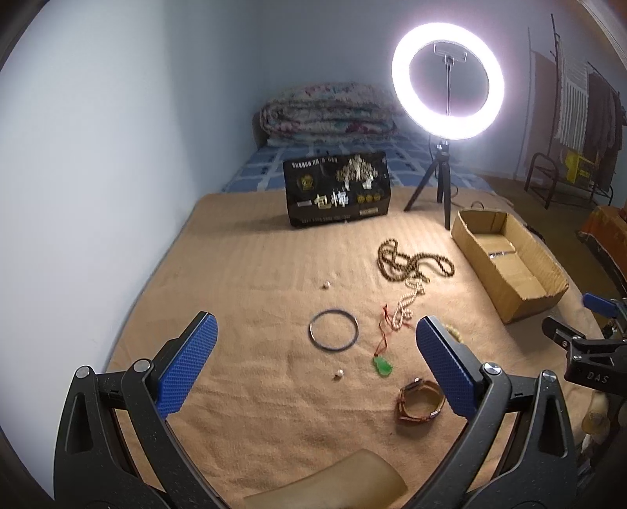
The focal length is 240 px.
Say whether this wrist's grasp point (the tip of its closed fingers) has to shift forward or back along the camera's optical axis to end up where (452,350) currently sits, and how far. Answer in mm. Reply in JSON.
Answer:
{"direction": "back", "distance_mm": 56}

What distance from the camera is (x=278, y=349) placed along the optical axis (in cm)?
30.6

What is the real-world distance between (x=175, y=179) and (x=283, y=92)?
810mm

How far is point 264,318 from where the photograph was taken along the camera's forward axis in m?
0.348

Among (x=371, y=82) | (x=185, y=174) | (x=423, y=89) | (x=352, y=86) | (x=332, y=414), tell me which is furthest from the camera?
(x=371, y=82)

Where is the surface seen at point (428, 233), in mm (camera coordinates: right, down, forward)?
(256, -30, 499)

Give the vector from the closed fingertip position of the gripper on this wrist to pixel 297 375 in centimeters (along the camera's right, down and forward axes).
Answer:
(-2.1, 12.9, 14.5)

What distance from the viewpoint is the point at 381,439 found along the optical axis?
0.198 meters

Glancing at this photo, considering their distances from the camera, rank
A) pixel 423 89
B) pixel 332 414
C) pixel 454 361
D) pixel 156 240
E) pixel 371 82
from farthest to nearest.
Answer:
1. pixel 371 82
2. pixel 156 240
3. pixel 423 89
4. pixel 332 414
5. pixel 454 361

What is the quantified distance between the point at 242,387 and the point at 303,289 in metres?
0.185

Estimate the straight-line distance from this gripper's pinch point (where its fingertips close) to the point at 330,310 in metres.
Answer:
0.233

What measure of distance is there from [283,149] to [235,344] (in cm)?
103.1

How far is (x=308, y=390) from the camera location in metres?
0.258

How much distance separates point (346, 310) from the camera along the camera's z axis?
351mm

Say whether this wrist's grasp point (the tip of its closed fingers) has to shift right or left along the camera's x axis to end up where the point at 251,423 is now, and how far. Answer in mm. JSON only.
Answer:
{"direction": "left", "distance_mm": 74}

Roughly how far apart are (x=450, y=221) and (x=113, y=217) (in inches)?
28.28

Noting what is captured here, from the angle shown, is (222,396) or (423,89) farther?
(423,89)

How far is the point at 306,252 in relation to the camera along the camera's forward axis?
466 millimetres

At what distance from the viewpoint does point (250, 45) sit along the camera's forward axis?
36.24 inches

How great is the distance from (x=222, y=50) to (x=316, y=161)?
0.702 meters

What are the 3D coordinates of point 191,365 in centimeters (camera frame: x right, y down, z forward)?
(-4.9, 4.8, 7.9)

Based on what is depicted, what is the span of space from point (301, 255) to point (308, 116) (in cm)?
92.5

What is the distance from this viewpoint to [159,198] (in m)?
0.473

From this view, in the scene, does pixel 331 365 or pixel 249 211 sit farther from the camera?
pixel 249 211

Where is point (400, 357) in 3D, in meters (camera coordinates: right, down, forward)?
(0.115, 0.147, 0.282)

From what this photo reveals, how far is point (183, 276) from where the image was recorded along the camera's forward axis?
1.392 ft

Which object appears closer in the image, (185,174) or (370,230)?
(370,230)
